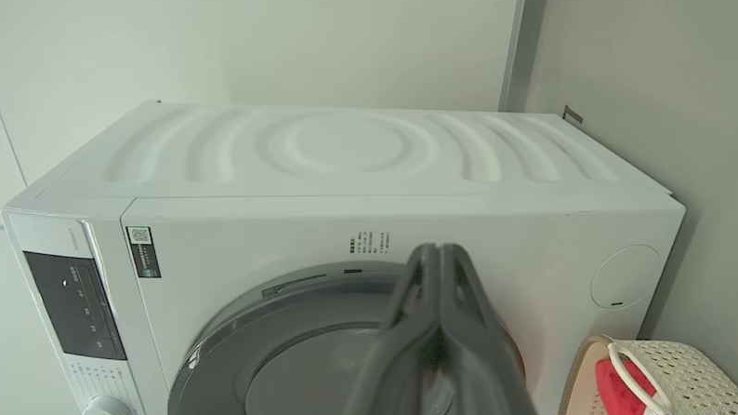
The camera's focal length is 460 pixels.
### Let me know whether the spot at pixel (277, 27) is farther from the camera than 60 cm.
yes

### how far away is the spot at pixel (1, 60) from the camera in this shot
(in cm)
~83.0 cm

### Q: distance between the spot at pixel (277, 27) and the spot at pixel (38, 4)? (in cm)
~37.4 cm

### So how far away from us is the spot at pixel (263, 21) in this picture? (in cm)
~80.6 cm

